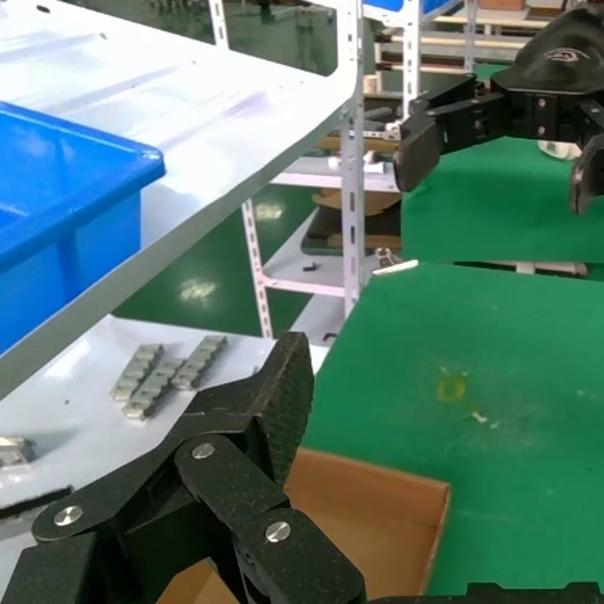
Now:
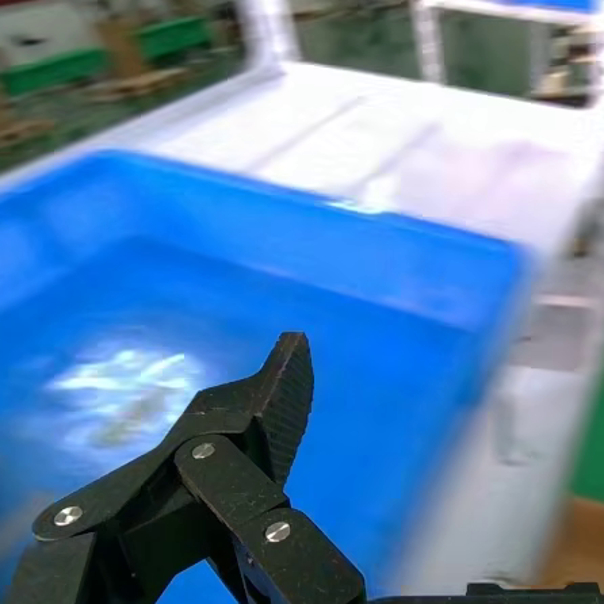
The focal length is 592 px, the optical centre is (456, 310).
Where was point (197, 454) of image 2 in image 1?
on the gripper
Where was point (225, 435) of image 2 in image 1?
on the gripper
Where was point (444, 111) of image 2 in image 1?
[184, 61]
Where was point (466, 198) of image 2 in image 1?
[171, 134]
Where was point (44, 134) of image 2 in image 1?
out of view
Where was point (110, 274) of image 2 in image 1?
out of view
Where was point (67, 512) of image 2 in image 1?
on the gripper
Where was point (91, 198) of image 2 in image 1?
out of view
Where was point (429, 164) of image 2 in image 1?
[144, 102]
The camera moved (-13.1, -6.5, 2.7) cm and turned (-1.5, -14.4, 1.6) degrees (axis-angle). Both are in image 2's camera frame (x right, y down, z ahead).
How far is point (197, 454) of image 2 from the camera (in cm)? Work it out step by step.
Same point in image 1: it moves with the camera, so can't triangulate
Depth by eye ≈ 10.5 cm
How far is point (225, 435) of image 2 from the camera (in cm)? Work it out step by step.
Same point in image 1: it moves with the camera, so can't triangulate
Depth by eye ≈ 11.3 cm
